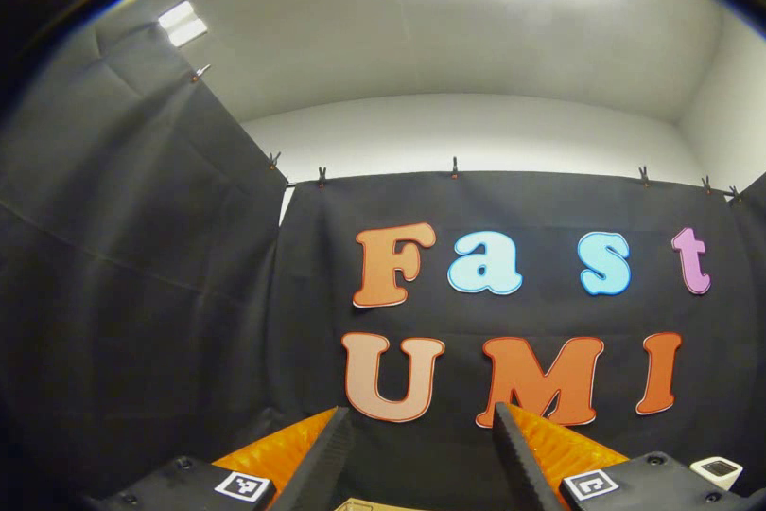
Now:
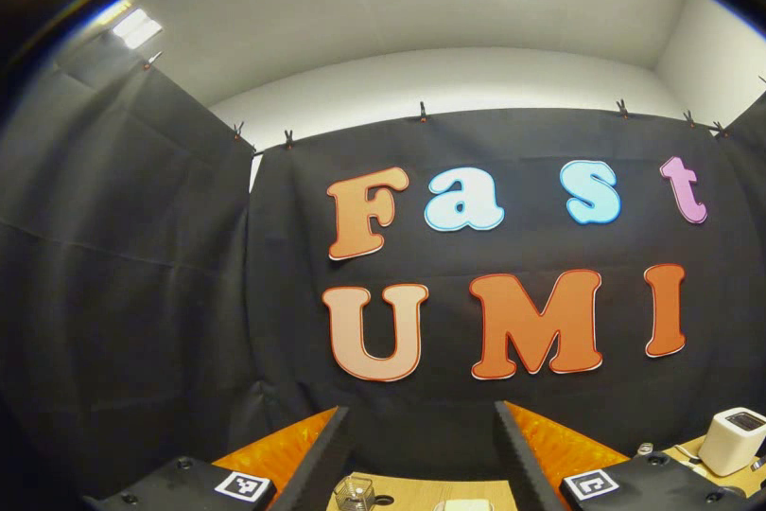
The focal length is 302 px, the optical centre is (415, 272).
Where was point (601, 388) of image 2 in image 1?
hidden
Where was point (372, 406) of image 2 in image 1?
[378, 442]
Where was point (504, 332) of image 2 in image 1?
[510, 388]
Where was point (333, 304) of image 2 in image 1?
[351, 347]
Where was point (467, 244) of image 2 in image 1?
[485, 306]
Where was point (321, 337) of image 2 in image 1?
[336, 375]
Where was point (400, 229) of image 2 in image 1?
[423, 285]
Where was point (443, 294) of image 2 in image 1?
[458, 351]
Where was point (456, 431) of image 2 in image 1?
[453, 471]
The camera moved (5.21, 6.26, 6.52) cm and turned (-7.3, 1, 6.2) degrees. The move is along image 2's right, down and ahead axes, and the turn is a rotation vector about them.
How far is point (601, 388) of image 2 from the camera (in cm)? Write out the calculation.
In image 1: hidden, so can't triangulate
Depth ≈ 64.8 cm
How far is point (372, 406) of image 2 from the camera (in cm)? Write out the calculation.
In image 1: (378, 442)
Lens distortion: too large to triangulate
Depth ≈ 80.3 cm
